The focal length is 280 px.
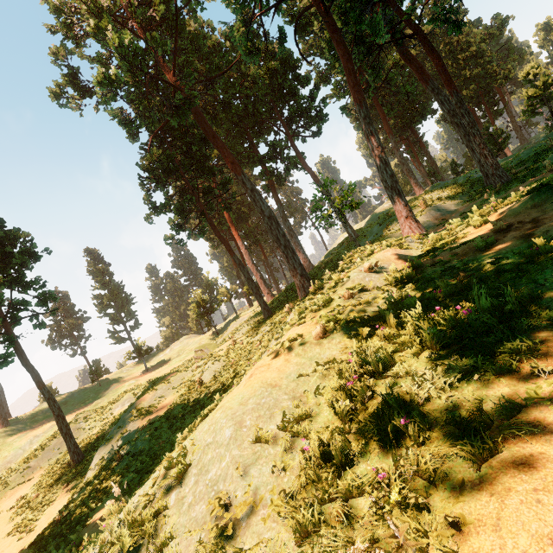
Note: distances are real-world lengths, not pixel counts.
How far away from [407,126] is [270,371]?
5699 cm

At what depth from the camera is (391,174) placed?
14.6m

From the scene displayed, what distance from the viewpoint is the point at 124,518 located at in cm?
362

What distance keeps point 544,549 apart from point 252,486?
2374 mm

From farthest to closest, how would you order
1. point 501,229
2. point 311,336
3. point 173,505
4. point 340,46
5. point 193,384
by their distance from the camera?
point 193,384 → point 340,46 → point 501,229 → point 311,336 → point 173,505

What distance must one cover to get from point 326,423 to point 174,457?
7.67 ft

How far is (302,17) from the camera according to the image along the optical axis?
31.4 meters

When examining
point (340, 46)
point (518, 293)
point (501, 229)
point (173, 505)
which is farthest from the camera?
point (340, 46)

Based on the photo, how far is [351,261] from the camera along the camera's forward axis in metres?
13.7

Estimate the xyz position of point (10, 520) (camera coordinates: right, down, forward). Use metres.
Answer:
(-15.90, 14.61, 16.55)

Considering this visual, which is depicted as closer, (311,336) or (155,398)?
(311,336)

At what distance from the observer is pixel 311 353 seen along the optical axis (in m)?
5.06

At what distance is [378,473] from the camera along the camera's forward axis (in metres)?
2.45

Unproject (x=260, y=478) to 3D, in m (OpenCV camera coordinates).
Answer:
(-0.17, 2.17, 2.98)

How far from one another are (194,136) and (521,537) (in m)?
31.0

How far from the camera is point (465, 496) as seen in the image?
191 cm

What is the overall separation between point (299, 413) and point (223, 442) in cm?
106

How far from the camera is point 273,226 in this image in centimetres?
2070

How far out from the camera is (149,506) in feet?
11.5

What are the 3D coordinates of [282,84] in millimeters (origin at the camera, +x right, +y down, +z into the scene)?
(727, -21566, 31016)

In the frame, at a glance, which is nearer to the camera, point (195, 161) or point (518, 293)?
point (518, 293)

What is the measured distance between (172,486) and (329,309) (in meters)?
4.48

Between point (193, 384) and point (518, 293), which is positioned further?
point (193, 384)
